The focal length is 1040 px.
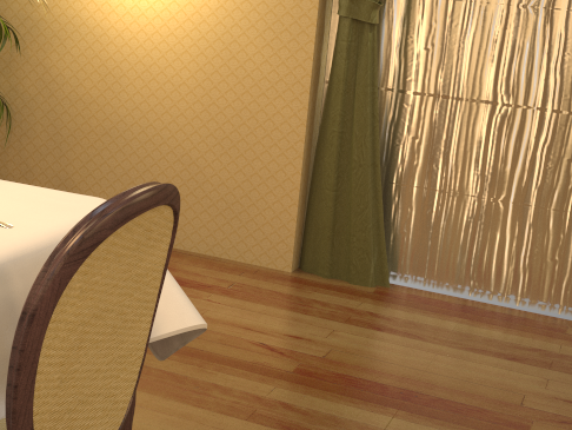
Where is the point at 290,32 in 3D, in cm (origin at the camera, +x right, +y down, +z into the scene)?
(1, -72, 412)

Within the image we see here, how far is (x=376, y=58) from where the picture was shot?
4097 millimetres

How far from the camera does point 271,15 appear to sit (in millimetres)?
4132

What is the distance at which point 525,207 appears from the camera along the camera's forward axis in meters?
4.13

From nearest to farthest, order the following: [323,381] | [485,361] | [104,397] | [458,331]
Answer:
[104,397]
[323,381]
[485,361]
[458,331]

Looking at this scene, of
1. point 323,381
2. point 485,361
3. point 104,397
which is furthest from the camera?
point 485,361

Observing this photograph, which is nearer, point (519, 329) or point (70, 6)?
point (519, 329)

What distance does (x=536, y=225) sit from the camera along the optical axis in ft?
13.5

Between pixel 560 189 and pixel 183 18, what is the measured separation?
1.63m

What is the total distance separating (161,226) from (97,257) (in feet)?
0.68

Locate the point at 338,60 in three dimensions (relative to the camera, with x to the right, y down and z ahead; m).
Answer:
(0.20, -0.60, 4.11)

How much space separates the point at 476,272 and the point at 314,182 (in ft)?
2.39

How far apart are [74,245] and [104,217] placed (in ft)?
0.20

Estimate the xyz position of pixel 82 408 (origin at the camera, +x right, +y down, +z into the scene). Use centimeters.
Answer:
(-31, 29, 156)

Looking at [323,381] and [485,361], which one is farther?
[485,361]

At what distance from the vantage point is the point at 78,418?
156cm

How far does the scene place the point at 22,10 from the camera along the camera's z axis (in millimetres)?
4524

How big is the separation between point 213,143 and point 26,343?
3024mm

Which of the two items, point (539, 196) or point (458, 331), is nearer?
point (458, 331)

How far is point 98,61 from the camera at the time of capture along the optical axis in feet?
14.6

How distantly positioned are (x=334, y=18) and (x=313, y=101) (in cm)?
35

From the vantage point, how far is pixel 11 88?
4626 millimetres

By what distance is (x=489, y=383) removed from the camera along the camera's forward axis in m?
3.41
